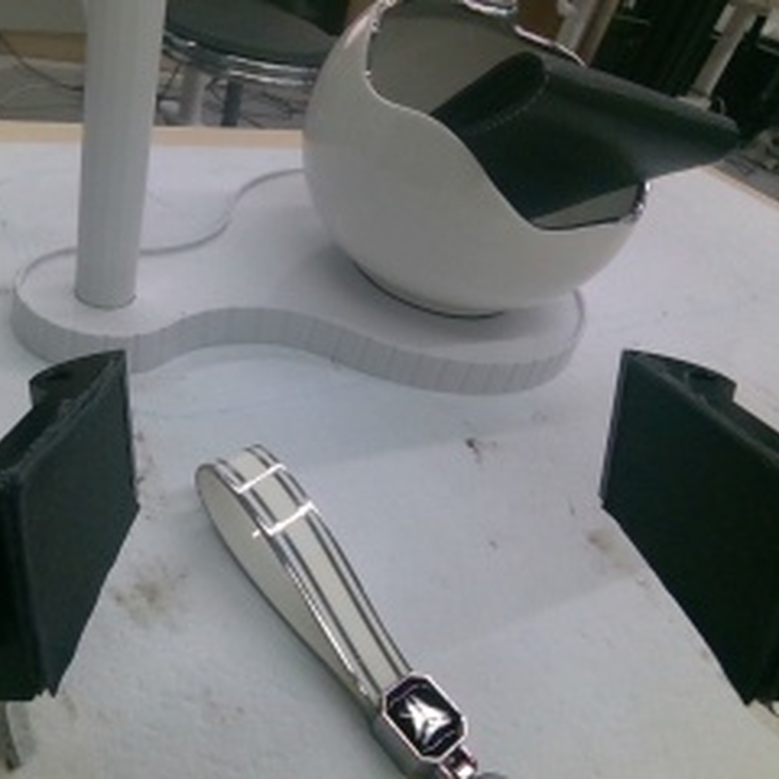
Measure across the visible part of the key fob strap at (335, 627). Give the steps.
Physical size ≈ 1.8 cm
Opposite edges: (310, 645), (372, 602)
Size in the image = √((372 - 310)² + (645 - 602)²) = 75 px
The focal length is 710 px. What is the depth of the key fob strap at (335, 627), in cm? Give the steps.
Depth = focal length × physical size / size in the image = 710 × 1.8 / 75 = 17.0 cm
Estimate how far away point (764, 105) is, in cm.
330.7
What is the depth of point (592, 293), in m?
0.371
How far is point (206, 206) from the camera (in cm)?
33.4
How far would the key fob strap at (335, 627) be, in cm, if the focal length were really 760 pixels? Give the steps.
Depth = focal length × physical size / size in the image = 760 × 1.8 / 75 = 18.2 cm
